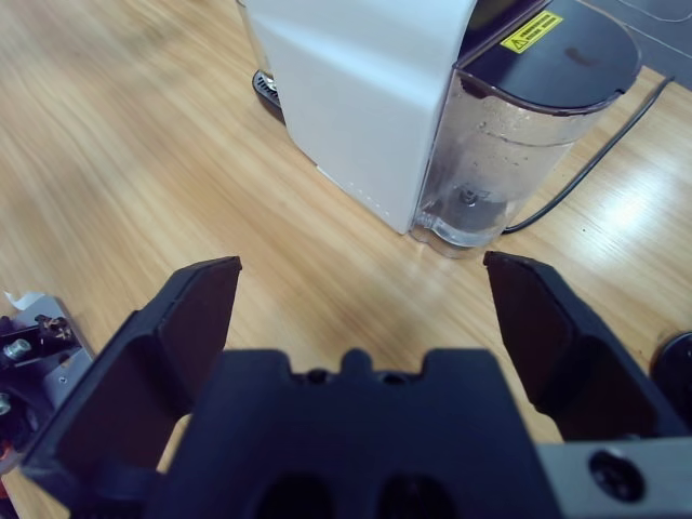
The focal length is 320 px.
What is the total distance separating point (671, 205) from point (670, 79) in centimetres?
21.1

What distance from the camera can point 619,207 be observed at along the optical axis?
0.323 m

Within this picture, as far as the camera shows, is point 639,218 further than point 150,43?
No

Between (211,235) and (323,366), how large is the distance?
17.2 centimetres

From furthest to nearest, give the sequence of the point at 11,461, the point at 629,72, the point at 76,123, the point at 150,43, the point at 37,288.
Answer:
the point at 150,43 → the point at 76,123 → the point at 37,288 → the point at 11,461 → the point at 629,72

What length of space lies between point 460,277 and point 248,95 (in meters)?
0.336

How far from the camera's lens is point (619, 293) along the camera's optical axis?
28.8cm

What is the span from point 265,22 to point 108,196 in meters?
0.245

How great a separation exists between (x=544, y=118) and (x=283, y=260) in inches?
9.00

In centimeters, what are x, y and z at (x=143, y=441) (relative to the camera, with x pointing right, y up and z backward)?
(-4.8, -3.8, -7.2)

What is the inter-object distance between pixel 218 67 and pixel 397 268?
364 millimetres

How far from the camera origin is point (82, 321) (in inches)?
11.26

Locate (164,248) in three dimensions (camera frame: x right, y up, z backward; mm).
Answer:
(-186, 27, -313)

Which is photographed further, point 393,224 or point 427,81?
point 393,224

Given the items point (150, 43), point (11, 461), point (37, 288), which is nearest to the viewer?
point (11, 461)

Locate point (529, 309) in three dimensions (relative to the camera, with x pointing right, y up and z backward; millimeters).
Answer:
(50, -10, -92)

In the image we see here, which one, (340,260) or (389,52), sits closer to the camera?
(389,52)

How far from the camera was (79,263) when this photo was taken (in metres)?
0.309

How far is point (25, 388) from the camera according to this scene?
0.242 m

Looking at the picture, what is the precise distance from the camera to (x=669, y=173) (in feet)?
1.111

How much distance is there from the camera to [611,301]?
0.285 meters

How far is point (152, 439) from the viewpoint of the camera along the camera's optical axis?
0.075m

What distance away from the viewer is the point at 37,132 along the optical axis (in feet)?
1.250
